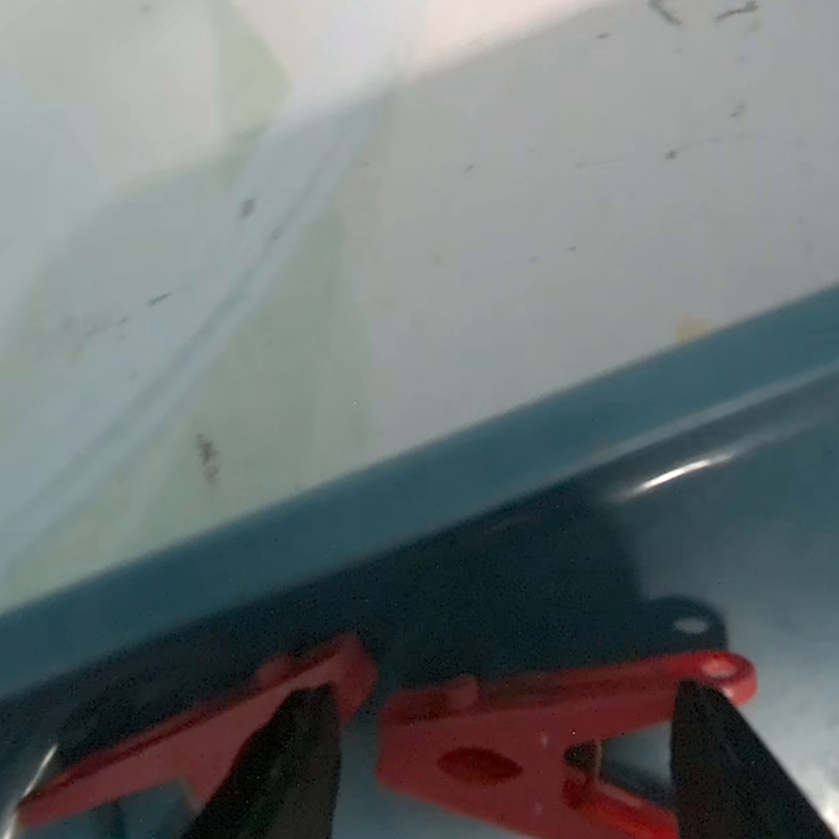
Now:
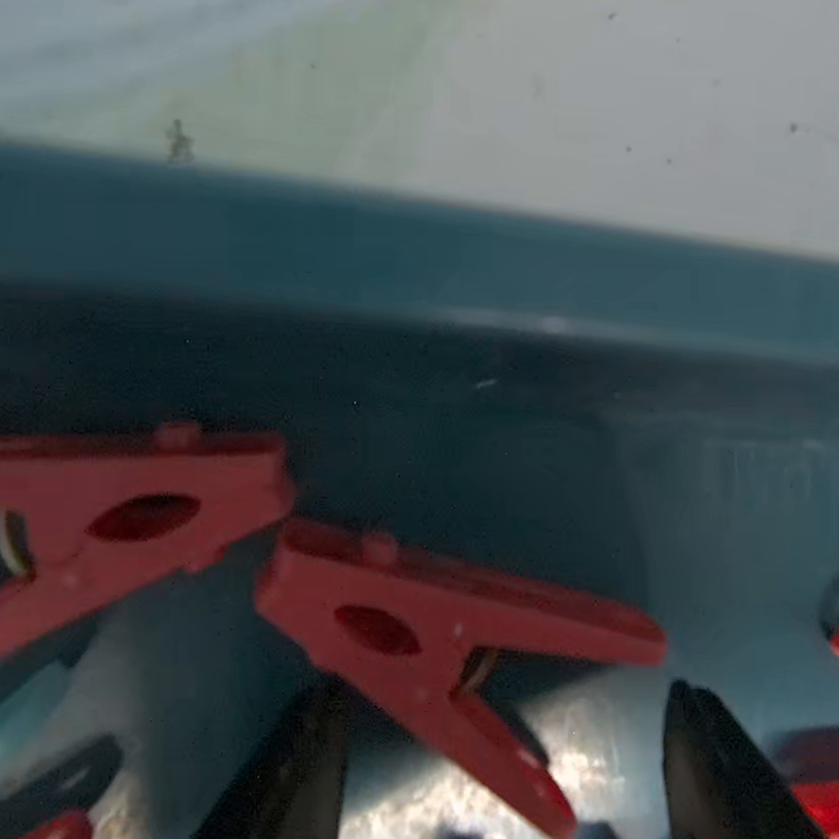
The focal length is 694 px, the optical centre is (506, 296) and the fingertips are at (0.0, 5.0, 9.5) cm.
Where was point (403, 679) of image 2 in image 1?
[519, 800]
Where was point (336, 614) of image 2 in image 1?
[440, 765]
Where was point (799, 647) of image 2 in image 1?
out of view
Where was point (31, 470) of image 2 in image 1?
[186, 739]
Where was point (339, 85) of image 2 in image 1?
[293, 346]
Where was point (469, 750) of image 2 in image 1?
out of view
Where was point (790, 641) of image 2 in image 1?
out of view
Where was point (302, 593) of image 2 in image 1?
[408, 757]
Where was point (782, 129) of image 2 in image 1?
[665, 160]
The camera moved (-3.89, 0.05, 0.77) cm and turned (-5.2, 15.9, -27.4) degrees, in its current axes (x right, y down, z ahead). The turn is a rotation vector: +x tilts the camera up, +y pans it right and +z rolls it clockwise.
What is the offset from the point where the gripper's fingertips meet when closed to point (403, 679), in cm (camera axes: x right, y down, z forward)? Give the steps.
Match in image 1: (519, 800)
Lens distortion: small
With the camera's turn undone = (519, 800) rotated by (5.2, -15.9, 27.4) degrees = (106, 650)
Shift in x = 106 - 403 = -297 px
Pixels from centre = 106 - 506 = -400 px
Depth = (focal length * move right - pixels from centre * move ahead) / shift = (694 * (-3.89) - (-400) * 0.77) / (-297) = (-2699.66 - (-308)) / (-297) = -2391.66 / (-297) = 8.1 cm
Right of the camera ~ -1.2 cm
Down from the camera ~ 4.2 cm
From the fingertips = (right, down, depth) - fingertips = (-1.2, 4.2, 8.1) - (0.0, 5.0, 9.5) = (-1.2, -0.8, -1.4) cm
Between the fingers? maybe
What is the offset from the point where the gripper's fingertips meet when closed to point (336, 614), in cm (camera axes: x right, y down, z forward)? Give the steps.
Match in image 1: (440, 765)
Lens distortion: small
With the camera's turn undone = (440, 765) rotated by (5.2, -15.9, 27.4) degrees = (38, 593)
Shift in x = 38 - 336 = -298 px
Pixels from centre = 38 - 506 = -468 px
Depth = (focal length * move right - pixels from centre * move ahead) / shift = (694 * (-3.89) - (-468) * 0.77) / (-298) = (-2699.66 - (-360.36)) / (-298) = -2339.3 / (-298) = 7.9 cm
Right of the camera ~ -1.9 cm
Down from the camera ~ 3.4 cm
From the fingertips = (right, down, depth) - fingertips = (-1.9, 3.4, 7.9) - (0.0, 5.0, 9.5) = (-1.9, -1.6, -1.6) cm
Between the fingers? no
